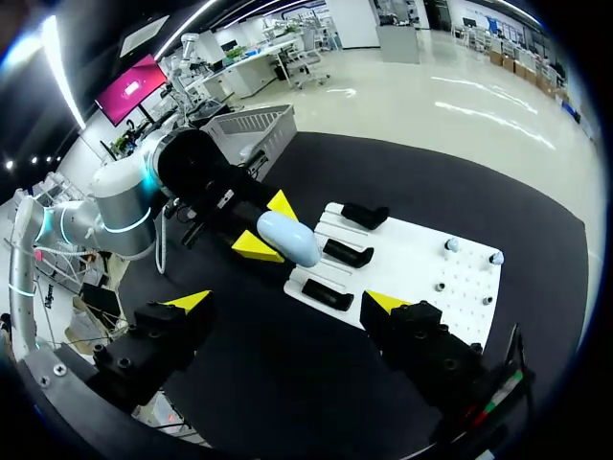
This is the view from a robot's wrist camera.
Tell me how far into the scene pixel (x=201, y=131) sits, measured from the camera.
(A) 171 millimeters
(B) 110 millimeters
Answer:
(A) 171 millimeters
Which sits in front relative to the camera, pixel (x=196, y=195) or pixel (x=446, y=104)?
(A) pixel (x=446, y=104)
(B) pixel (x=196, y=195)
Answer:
(B) pixel (x=196, y=195)
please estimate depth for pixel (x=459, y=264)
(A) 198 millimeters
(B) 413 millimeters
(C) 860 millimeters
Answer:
(A) 198 millimeters
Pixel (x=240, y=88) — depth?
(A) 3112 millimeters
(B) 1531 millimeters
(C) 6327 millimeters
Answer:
(A) 3112 millimeters
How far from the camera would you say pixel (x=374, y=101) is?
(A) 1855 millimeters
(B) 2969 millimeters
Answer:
(A) 1855 millimeters
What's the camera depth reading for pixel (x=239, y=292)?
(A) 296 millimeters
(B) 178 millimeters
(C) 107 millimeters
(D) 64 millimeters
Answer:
(A) 296 millimeters
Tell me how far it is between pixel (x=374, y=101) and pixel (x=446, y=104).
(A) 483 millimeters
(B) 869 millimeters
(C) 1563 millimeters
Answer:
(B) 869 millimeters
